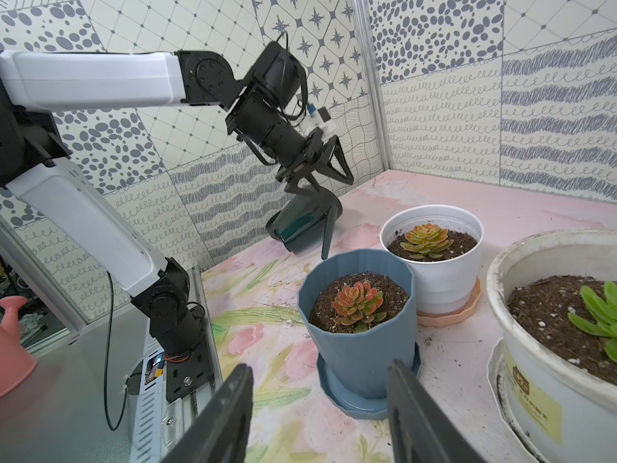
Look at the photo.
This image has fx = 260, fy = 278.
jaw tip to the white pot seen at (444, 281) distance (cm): 27.1
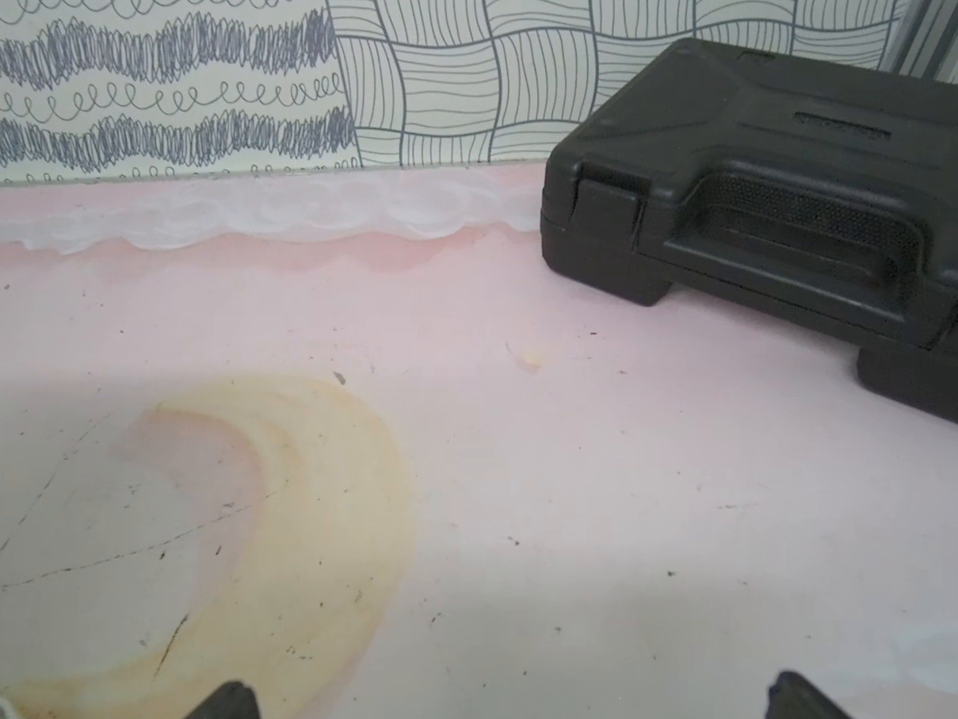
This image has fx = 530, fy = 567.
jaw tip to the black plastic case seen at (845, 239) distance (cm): 22.7
